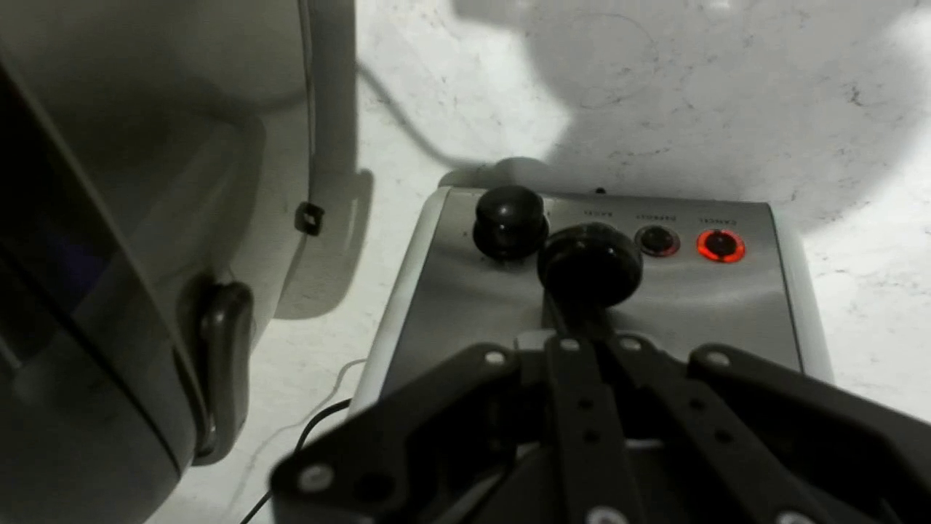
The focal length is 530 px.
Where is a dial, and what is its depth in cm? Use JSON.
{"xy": [511, 219], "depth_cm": 19.8}
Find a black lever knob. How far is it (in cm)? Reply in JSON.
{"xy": [591, 265], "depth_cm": 16.4}
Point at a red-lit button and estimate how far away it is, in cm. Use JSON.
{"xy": [720, 246], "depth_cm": 19.5}
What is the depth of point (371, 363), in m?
0.185
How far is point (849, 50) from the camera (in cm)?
18.1
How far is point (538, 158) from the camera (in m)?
0.245
